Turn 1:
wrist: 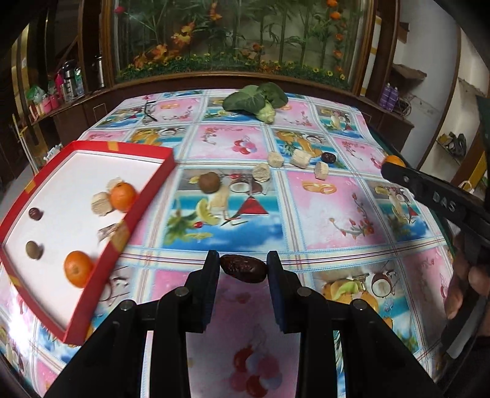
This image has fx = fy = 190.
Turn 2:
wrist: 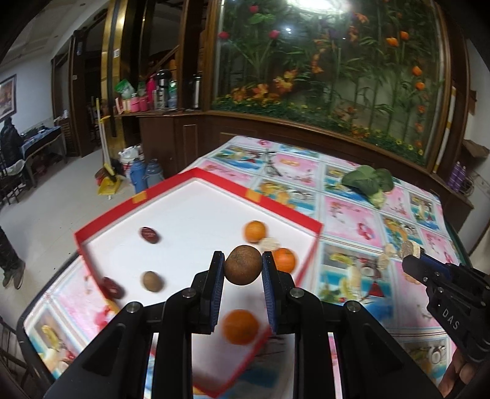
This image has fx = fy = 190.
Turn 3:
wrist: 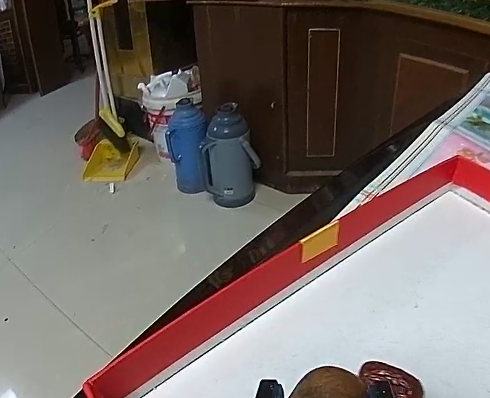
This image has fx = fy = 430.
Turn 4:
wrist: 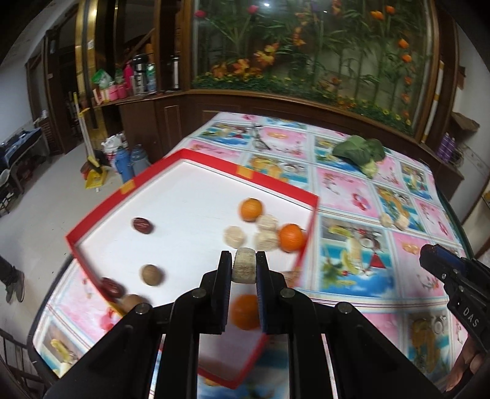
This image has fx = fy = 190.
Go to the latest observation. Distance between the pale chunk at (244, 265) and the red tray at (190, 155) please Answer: Just about 266 millimeters.
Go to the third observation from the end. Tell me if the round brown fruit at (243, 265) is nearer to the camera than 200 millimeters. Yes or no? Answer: Yes
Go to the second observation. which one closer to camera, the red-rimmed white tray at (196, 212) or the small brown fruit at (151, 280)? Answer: Going with the small brown fruit.
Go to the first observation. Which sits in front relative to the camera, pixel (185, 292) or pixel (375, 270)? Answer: Pretty sure it's pixel (185, 292).
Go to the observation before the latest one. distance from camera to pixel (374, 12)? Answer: Maybe 1168 millimeters.
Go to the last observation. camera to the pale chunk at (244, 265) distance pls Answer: About 115 millimeters from the camera.
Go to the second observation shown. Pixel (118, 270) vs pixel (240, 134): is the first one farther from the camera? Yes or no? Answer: No
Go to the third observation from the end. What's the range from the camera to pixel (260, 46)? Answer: I'd say 974 millimeters.
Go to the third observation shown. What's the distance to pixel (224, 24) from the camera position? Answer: 1377 millimeters or so.
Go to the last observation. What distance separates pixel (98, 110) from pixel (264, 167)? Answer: Roughly 1917 millimeters in a straight line.
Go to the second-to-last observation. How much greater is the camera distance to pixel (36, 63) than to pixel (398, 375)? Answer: 2864 millimeters, approximately.
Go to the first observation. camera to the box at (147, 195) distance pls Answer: Its depth is about 189 millimeters.
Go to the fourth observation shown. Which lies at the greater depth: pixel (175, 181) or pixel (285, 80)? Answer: Pixel (285, 80) is further away.
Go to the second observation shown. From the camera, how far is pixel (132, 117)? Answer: It's about 1553 millimeters away.
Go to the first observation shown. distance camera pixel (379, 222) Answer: Close to 207 millimeters.
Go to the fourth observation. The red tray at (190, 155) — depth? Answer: 325 millimeters.
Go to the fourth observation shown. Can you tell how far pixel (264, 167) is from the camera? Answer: The depth is 354 millimeters.
